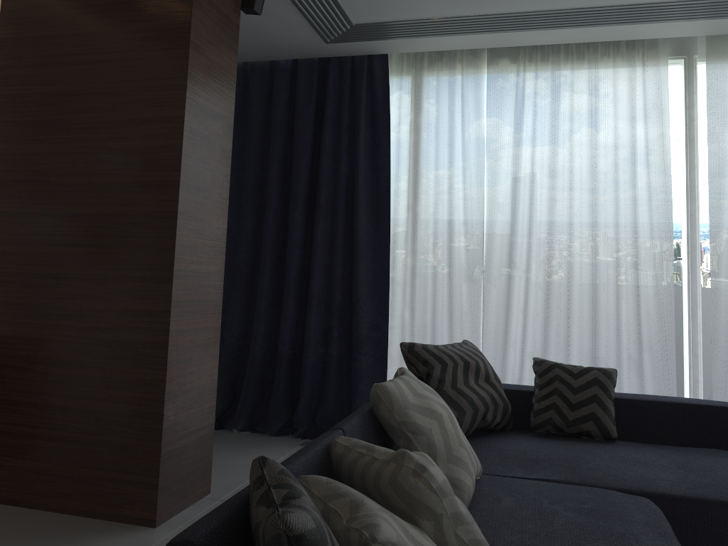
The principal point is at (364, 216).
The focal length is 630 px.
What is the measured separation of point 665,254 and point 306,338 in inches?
89.5

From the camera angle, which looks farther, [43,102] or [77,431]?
[43,102]

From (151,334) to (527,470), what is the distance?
5.35 feet

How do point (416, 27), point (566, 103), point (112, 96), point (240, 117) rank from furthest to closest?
1. point (240, 117)
2. point (566, 103)
3. point (416, 27)
4. point (112, 96)

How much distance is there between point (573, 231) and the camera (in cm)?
388

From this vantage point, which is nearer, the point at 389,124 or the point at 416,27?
the point at 416,27

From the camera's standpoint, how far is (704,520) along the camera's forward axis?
7.33 feet

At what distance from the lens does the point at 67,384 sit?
2.71 metres

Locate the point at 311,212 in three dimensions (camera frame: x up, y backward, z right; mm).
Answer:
(28, -4313, -359)

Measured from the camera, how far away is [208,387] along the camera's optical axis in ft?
9.66

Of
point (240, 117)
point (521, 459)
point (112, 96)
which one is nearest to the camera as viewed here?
point (521, 459)

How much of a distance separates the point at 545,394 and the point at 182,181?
200 centimetres

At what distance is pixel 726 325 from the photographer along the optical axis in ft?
11.8

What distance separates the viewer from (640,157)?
3.86m

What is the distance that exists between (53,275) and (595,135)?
10.2ft

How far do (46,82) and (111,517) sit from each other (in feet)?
6.38

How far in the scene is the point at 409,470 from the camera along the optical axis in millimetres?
1333

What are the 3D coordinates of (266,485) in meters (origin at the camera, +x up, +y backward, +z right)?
(-0.47, -1.11, -0.17)

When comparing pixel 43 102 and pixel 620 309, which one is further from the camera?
pixel 620 309

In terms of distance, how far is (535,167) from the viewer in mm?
3987

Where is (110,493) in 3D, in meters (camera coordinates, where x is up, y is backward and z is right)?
(-1.14, -2.60, -1.05)

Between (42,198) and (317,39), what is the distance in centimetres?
195

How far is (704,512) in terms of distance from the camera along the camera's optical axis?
2238 mm
